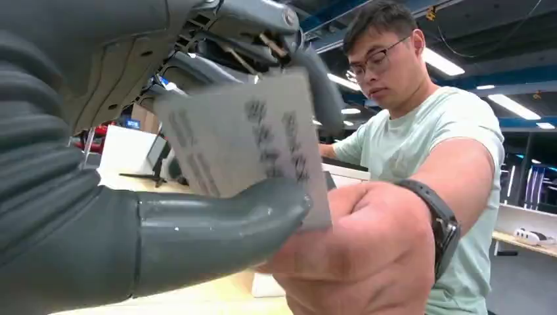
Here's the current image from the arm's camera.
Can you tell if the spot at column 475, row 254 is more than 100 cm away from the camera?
Nope
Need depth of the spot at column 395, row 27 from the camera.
59.2 cm
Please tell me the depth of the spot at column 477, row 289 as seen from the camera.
64.7 cm
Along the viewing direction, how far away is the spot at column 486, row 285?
64.3 cm
